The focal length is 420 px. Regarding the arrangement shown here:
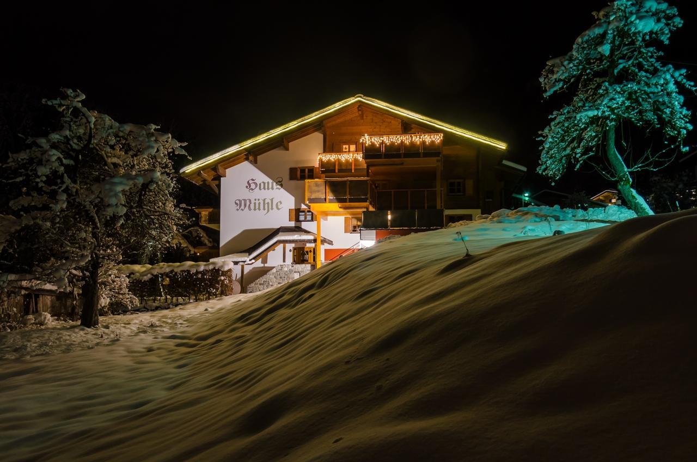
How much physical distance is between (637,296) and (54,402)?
636cm

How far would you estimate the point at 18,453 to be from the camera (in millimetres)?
3854

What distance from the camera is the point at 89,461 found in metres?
3.23

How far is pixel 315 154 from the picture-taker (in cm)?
2562

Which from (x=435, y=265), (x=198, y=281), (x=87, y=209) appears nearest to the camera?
(x=435, y=265)

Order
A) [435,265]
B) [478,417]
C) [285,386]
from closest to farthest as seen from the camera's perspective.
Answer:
[478,417]
[285,386]
[435,265]

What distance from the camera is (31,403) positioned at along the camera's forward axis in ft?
17.4

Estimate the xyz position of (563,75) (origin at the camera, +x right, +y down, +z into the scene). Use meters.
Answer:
(6.15, -4.45, 12.05)

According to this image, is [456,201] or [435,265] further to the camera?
[456,201]

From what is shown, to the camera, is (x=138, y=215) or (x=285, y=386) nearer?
(x=285, y=386)

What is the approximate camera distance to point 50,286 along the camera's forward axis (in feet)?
43.8

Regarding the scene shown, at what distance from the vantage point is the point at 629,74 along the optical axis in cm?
1206

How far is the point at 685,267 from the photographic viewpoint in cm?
232

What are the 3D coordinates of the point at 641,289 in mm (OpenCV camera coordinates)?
(1593, 315, 2287)

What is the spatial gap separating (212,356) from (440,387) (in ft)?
18.2

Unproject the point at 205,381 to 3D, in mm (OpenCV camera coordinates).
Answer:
(-1756, 1850, 5172)

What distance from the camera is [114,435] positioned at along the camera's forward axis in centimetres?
379

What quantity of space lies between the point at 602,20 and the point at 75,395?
14322mm

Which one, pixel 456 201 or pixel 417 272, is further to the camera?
pixel 456 201

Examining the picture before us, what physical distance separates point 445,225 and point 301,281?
46.9 ft

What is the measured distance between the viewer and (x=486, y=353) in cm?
234

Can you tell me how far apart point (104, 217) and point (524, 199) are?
42.5 meters

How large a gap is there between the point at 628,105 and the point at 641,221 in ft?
35.8
